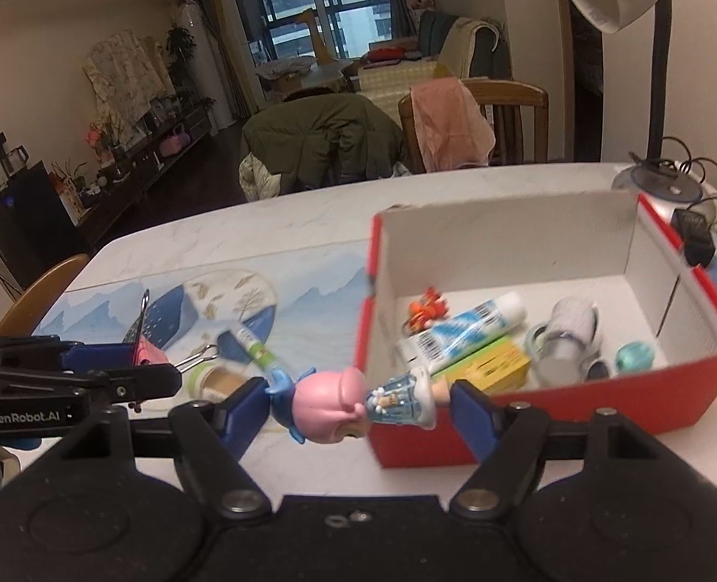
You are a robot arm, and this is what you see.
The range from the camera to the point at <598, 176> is 22 in.
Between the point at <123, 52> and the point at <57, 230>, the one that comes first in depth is the point at <57, 230>.
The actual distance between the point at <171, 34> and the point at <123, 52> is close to 35 in.
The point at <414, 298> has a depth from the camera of 17 in.
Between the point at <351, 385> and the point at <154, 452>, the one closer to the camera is the point at <154, 452>.
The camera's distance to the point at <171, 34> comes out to 137 in.
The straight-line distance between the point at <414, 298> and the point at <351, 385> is 12 in.
